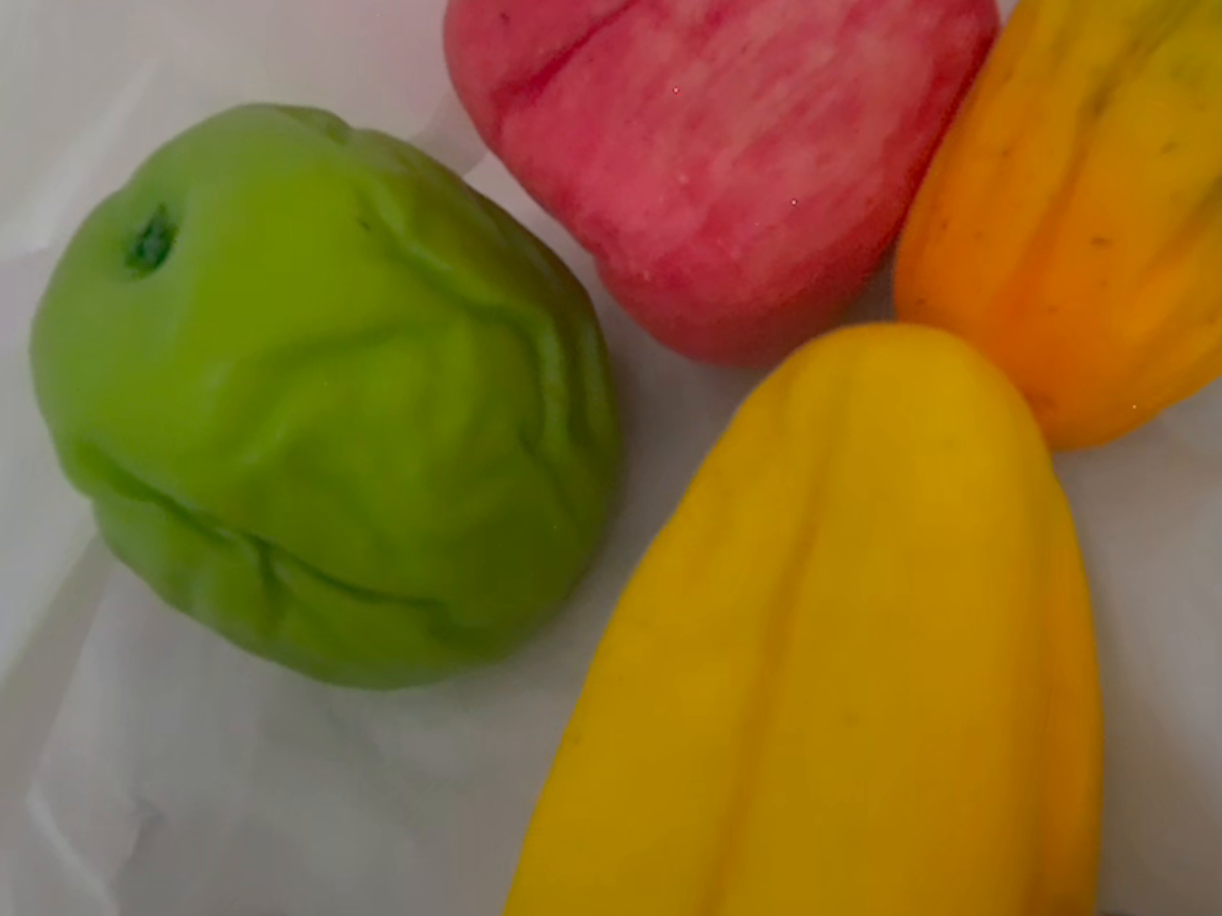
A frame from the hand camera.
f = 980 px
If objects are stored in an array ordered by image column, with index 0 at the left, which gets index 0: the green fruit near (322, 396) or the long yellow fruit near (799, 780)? the green fruit
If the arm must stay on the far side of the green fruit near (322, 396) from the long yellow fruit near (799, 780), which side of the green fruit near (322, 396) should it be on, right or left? left
